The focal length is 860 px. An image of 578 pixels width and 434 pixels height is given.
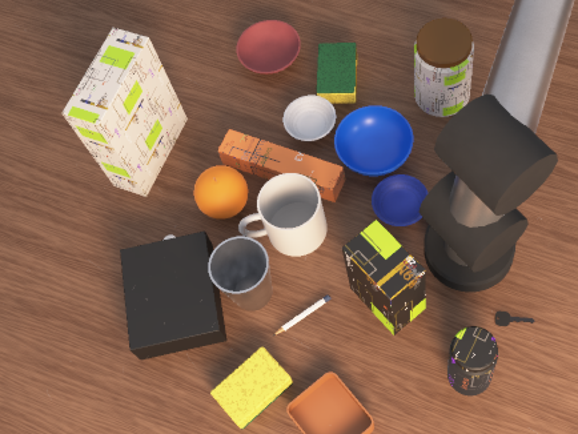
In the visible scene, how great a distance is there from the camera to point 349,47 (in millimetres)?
1390

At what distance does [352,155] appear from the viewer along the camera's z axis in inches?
52.77

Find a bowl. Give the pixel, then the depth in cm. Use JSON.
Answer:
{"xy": [309, 117], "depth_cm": 138.2}

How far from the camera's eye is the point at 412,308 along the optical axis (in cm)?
117.5

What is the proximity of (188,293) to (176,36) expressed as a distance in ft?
1.639

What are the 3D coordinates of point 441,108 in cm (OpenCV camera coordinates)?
(23.8, -17.0, 132.4)

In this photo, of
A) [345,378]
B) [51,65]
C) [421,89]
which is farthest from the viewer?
[51,65]

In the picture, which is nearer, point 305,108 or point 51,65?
point 305,108

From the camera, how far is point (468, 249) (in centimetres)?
110.3

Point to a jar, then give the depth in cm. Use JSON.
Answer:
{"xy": [442, 67], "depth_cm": 122.9}

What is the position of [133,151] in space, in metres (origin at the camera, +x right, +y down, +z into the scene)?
(-0.229, -0.098, 1.281)

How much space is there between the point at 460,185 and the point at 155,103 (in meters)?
0.497

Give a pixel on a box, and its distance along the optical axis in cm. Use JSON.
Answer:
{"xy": [385, 276], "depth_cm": 108.9}

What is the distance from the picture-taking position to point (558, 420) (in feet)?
3.727

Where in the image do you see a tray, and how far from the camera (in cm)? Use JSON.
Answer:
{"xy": [330, 417], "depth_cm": 117.8}

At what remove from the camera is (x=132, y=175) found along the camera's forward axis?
130.1 centimetres

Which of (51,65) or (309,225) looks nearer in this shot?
(309,225)

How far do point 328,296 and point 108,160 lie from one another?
382mm

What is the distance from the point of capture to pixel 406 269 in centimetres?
108.8

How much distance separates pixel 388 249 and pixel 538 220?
0.954 ft

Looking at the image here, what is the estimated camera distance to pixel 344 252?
3.672ft
